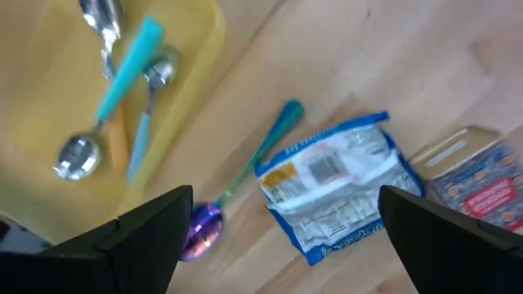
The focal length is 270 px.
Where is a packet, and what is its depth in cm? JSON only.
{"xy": [322, 179], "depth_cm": 23.5}
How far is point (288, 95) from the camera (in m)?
0.25
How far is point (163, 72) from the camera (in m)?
0.24
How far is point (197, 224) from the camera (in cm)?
27.2
